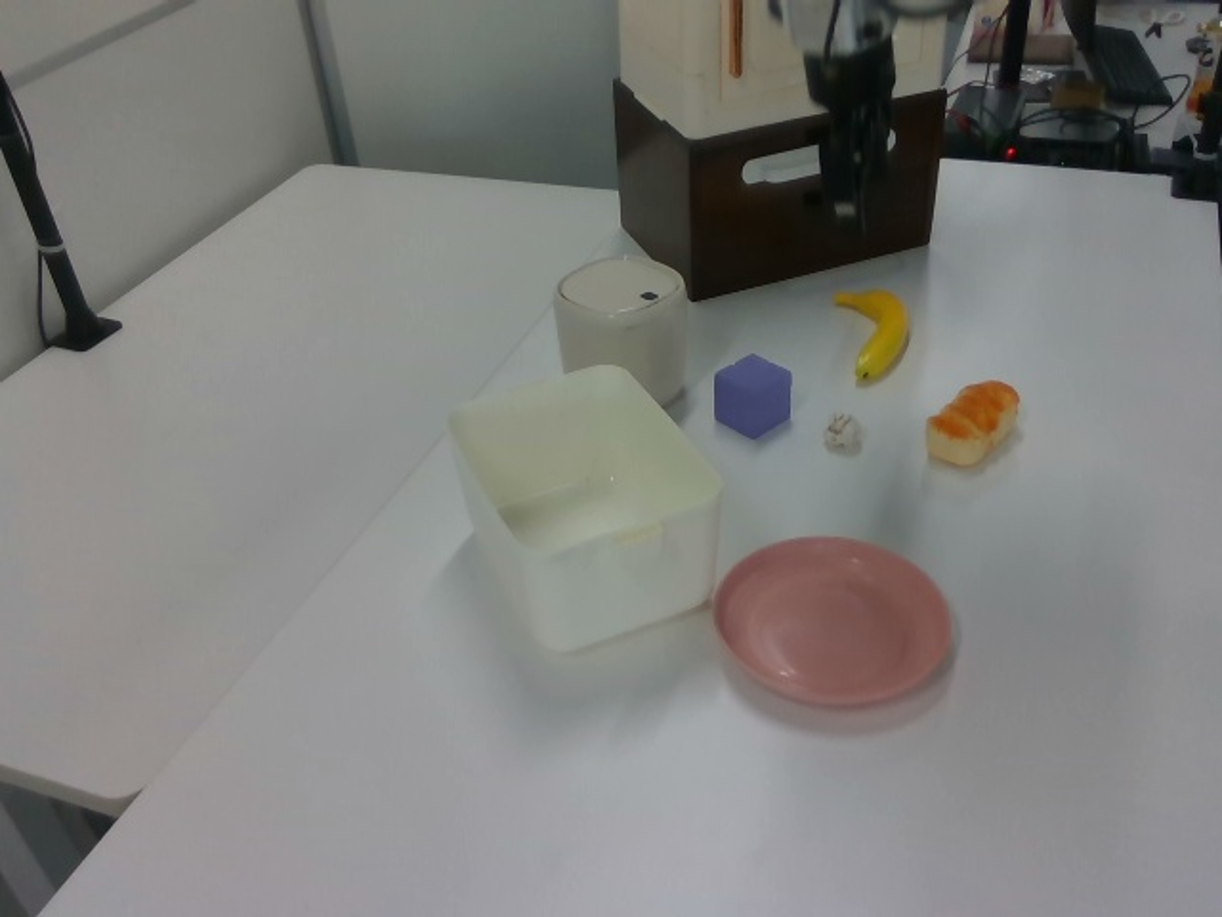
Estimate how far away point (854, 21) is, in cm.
93.2
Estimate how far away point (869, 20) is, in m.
0.934
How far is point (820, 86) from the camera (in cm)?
98.9
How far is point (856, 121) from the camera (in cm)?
100.2
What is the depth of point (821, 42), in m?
0.950
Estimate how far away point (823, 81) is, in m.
0.982
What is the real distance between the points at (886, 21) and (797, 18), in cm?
7.2
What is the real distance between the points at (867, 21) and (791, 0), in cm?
6.5
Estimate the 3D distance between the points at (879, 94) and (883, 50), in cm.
3.6
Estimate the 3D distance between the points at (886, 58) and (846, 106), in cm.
4.9
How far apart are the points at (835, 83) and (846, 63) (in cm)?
1.9
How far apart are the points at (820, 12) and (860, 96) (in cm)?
8.3
